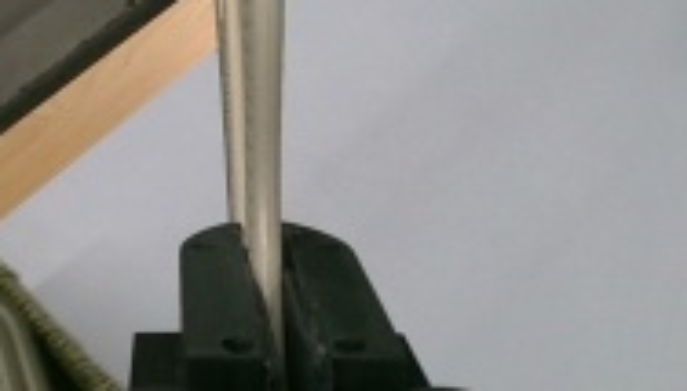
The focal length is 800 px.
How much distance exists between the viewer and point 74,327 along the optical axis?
407 mm

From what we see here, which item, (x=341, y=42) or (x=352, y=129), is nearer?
(x=352, y=129)

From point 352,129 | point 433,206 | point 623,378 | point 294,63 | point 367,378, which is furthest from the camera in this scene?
point 294,63

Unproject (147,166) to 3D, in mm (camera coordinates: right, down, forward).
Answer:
(-122, -19, 483)

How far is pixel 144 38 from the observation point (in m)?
0.605

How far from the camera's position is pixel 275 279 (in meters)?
0.097

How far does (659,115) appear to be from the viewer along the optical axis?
1.532 feet

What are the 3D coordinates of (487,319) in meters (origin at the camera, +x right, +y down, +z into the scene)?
(0.065, 0.059, 0.391)

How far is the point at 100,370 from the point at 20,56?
1.535 metres

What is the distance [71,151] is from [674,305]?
0.369 meters

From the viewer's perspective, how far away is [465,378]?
1.218ft

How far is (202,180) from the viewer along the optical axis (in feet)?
1.542

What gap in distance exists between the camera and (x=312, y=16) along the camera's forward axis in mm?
562

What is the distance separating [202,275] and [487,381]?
0.295 metres

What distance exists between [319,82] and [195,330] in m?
0.442

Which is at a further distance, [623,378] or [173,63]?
[173,63]

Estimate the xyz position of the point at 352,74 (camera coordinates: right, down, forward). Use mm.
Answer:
(3, -75, 517)

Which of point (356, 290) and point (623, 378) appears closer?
point (356, 290)

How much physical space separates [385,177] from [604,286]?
12.5 centimetres

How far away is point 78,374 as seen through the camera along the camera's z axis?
26.8 cm

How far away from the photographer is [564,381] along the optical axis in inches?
14.43

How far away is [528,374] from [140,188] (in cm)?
24.1

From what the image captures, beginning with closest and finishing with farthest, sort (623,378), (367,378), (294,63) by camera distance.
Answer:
(367,378) < (623,378) < (294,63)
